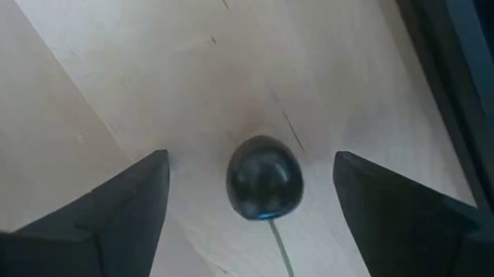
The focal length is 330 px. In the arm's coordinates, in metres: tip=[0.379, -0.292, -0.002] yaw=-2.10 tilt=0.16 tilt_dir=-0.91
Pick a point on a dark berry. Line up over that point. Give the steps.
Dark berry: at (264, 177)
Where the gripper would land: (248, 173)
Error right in the image ≈ 0.004 m
Error up in the image ≈ 0.003 m
Image right, in the arm's axes = (cos(yaw), sin(yaw)) = (cos(-2.10), sin(-2.10)) = (-0.505, -0.863)
Image up, in the arm's axes = (-sin(yaw), cos(yaw)) = (0.863, -0.505)
Move = error right * image right + error up * image up = 0.004 * (-0.505, -0.863) + 0.003 * (0.863, -0.505) = (0.001, -0.005) m
Goal = tip + move = (0.379, -0.292) + (0.001, -0.005) = (0.380, -0.297) m
Length of the move = sqrt(0.001^2 + (-0.005)^2) = 0.005 m
Already lined up (within 0.02 m)? 0.005 < 0.02, so yes
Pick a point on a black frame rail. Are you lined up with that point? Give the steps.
Black frame rail: at (459, 38)
Where the gripper would land: (248, 173)
Error right in the image ≈ 0.055 m
Error up in the image ≈ 0.044 m
Image right, in the arm's axes = (cos(yaw), sin(yaw)) = (cos(-2.10), sin(-2.10)) = (-0.505, -0.863)
Image up, in the arm's axes = (-sin(yaw), cos(yaw)) = (0.863, -0.505)
Move = error right * image right + error up * image up = 0.055 * (-0.505, -0.863) + 0.044 * (0.863, -0.505) = (0.010, -0.070) m
Goal = tip + move = (0.379, -0.292) + (0.010, -0.070) = (0.389, -0.362) m
Length of the move = sqrt(0.010^2 + (-0.070)^2) = 0.071 m
Lined up (within 0.02 m)? 0.071 >= 0.02, so no
